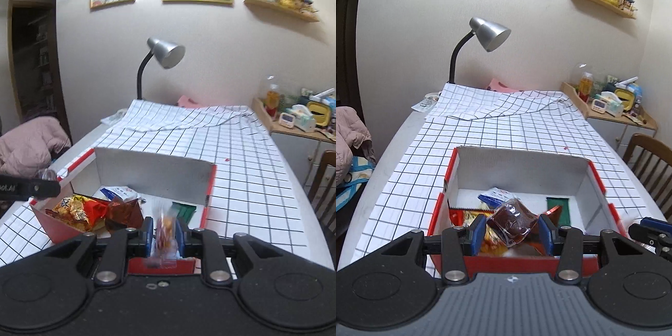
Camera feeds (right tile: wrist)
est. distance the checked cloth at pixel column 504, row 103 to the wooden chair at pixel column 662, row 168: 91.6 centimeters
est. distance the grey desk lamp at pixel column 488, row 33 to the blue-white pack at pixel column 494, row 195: 63.0 centimeters
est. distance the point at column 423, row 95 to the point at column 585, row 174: 96.7 centimeters
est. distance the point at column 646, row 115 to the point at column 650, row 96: 13.8 centimeters
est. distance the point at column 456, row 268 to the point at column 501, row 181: 34.0 centimeters
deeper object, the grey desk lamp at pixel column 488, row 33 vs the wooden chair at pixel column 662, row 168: the wooden chair
